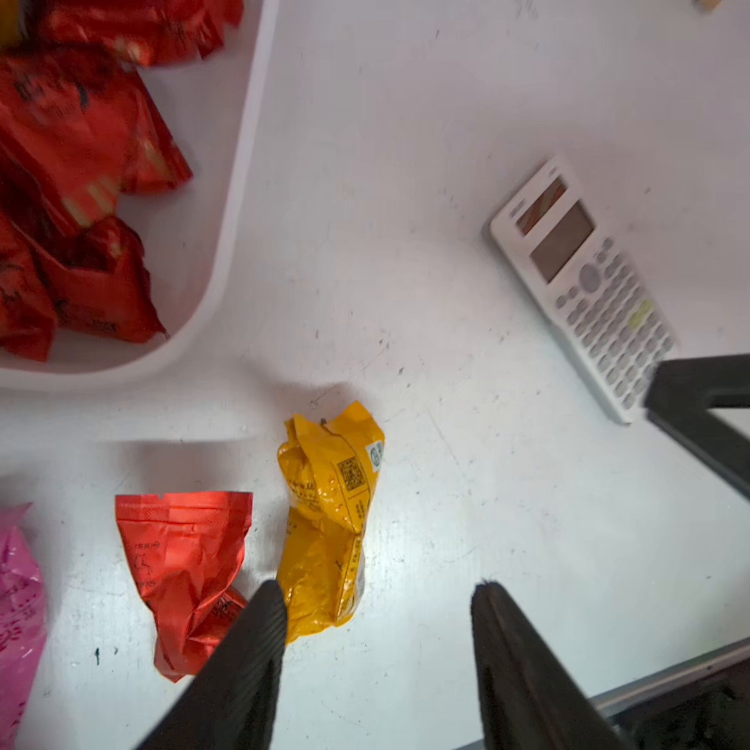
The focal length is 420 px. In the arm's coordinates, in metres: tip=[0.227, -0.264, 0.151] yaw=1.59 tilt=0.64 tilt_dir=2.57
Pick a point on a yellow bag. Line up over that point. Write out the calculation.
Yellow bag: at (332, 457)
Spot straight below the gripper: (274, 482)
Gap right in the picture ≈ 0.017 m
Gap up in the picture ≈ 0.019 m
Picture right, in the arm's axes = (cos(yaw), sin(yaw)) = (cos(1.59), sin(1.59)) = (-0.019, 1.000)
Picture up, in the arm's axes = (-sin(yaw), cos(yaw)) = (-1.000, -0.019)
Move = gap right × picture right + gap up × picture up = 0.017 × (-0.019, 1.000) + 0.019 × (-1.000, -0.019) = (-0.019, 0.017) m
Goal = tip + move = (0.227, -0.264) + (-0.019, 0.017) = (0.208, -0.247) m
Length of the move = √((-0.019)² + 0.017²) = 0.025 m
Lined up before moving (within 0.02 m)? 0.025 ≥ 0.02, so no
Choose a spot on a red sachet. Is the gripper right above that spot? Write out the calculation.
Red sachet: at (65, 118)
Spot straight below the gripper: (274, 482)
Gap right in the picture ≈ -0.085 m
Gap up in the picture ≈ 0.140 m
Picture right, in the arm's axes = (cos(yaw), sin(yaw)) = (cos(1.59), sin(1.59)) = (-0.019, 1.000)
Picture up, in the arm's axes = (-sin(yaw), cos(yaw)) = (-1.000, -0.019)
Move = gap right × picture right + gap up × picture up = -0.085 × (-0.019, 1.000) + 0.140 × (-1.000, -0.019) = (-0.138, -0.088) m
Goal = tip + move = (0.227, -0.264) + (-0.138, -0.088) = (0.089, -0.352) m
Length of the move = √((-0.138)² + (-0.088)²) = 0.164 m
Lined up (within 0.02 m)? 0.164 ≥ 0.02, so no
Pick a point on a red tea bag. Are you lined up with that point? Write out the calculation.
Red tea bag: at (157, 32)
Spot straight below the gripper: (274, 482)
Gap right in the picture ≈ -0.056 m
Gap up in the picture ≈ 0.184 m
Picture right, in the arm's axes = (cos(yaw), sin(yaw)) = (cos(1.59), sin(1.59)) = (-0.019, 1.000)
Picture up, in the arm's axes = (-sin(yaw), cos(yaw)) = (-1.000, -0.019)
Move = gap right × picture right + gap up × picture up = -0.056 × (-0.019, 1.000) + 0.184 × (-1.000, -0.019) = (-0.183, -0.059) m
Goal = tip + move = (0.227, -0.264) + (-0.183, -0.059) = (0.044, -0.323) m
Length of the move = √((-0.183)² + (-0.059)²) = 0.192 m
Lined up (within 0.02 m)? 0.192 ≥ 0.02, so no
